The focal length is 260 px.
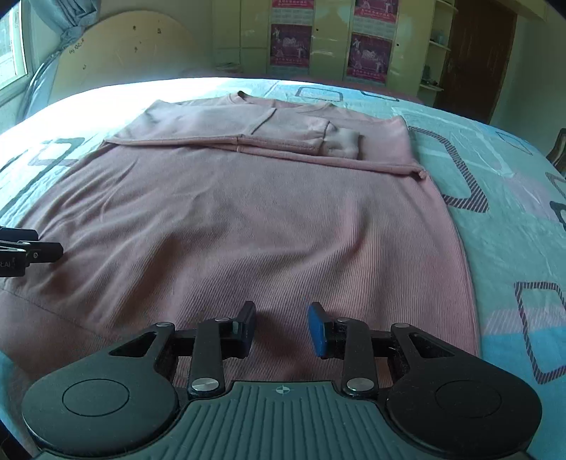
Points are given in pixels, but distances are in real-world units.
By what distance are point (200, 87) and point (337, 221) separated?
580mm

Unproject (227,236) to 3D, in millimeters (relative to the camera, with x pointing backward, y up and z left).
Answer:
(-210, 6, 44)

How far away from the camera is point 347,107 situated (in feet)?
1.602

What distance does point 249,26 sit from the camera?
191.4 centimetres

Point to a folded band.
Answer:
(248,142)

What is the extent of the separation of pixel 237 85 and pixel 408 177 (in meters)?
0.512

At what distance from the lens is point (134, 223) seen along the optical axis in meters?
0.213

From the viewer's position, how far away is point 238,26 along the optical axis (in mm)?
1917

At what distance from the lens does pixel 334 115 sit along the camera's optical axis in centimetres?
43.9

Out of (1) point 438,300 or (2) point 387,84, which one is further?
(2) point 387,84

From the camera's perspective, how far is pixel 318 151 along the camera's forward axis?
1.028 ft

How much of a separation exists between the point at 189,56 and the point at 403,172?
234.9cm

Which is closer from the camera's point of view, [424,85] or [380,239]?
[380,239]

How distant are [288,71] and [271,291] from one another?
2691mm

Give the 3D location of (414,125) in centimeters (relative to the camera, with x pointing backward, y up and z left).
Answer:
(-45.0, 24.3, -26.6)

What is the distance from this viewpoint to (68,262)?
0.176 metres

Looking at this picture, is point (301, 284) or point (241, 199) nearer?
point (301, 284)

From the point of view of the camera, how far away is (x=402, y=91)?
2.116 metres
